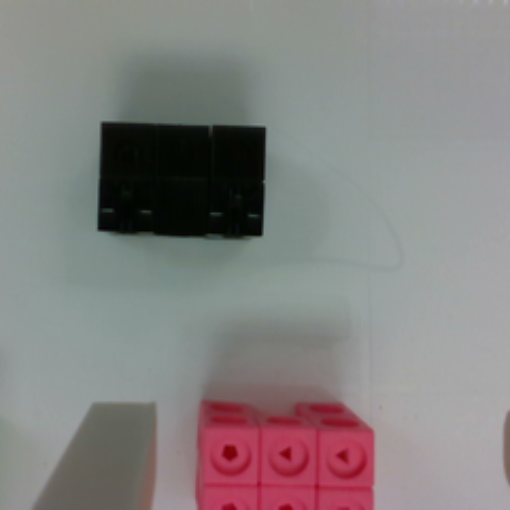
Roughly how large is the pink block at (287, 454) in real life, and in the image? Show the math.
Actual size ≈ 2.2 cm
Edge pixels: (287, 417), (287, 483)
Apparent size = 483 - 417 = 66 px
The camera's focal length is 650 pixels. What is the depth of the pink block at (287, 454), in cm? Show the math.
Depth = focal length · actual size / apparent size = 650 · 2.2 / 66 = 21.7 cm
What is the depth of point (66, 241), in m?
0.26
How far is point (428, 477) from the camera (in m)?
0.26
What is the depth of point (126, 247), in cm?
26.1
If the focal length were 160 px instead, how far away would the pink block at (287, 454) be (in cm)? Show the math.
Depth = focal length · actual size / apparent size = 160 · 2.2 / 66 = 5.3 cm
